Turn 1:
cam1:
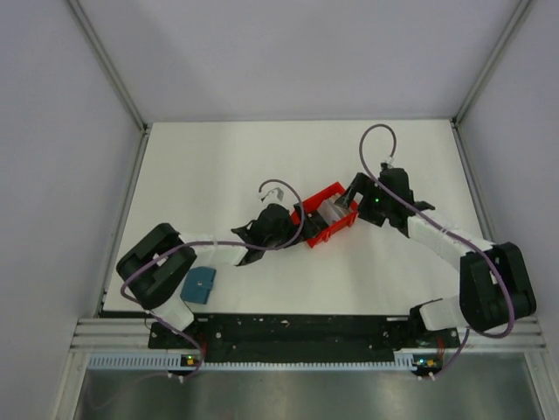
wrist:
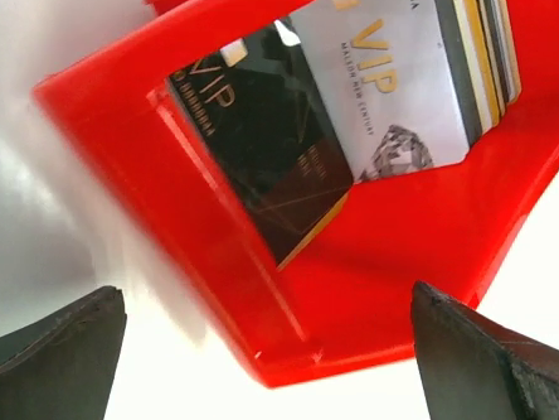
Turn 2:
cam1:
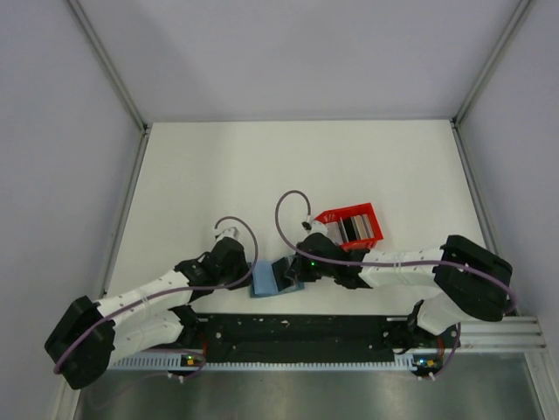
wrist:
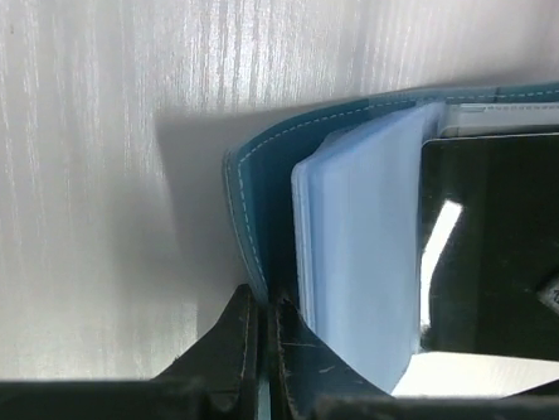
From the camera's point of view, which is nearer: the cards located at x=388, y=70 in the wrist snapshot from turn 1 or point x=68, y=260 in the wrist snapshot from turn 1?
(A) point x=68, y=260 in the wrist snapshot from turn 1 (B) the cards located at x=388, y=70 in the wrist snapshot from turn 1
A
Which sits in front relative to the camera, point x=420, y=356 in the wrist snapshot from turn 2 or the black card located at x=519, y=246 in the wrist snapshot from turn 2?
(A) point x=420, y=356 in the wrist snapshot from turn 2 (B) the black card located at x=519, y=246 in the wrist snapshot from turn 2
B
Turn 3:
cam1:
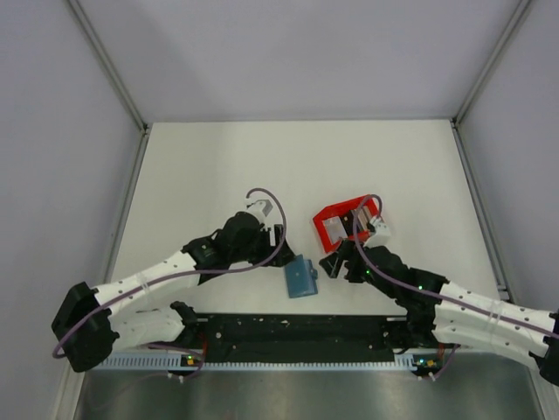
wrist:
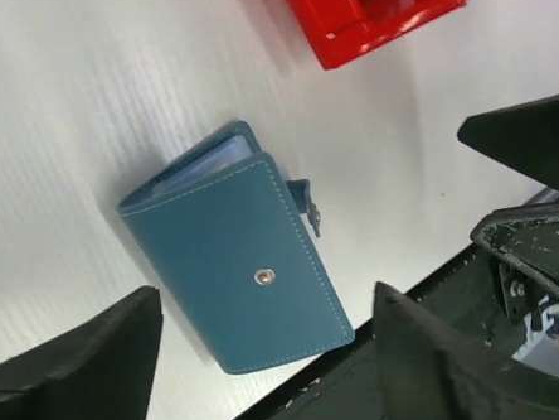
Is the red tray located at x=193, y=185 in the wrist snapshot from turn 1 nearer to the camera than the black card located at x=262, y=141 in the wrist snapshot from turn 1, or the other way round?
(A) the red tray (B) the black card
A
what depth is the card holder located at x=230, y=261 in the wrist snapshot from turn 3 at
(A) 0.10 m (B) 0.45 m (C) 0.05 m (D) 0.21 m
D
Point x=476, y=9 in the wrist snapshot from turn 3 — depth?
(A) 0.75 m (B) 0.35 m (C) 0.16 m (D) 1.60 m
B
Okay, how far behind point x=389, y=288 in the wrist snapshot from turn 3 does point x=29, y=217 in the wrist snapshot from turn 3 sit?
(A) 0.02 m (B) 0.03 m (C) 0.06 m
C
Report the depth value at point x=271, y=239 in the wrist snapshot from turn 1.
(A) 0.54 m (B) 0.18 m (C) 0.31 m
B
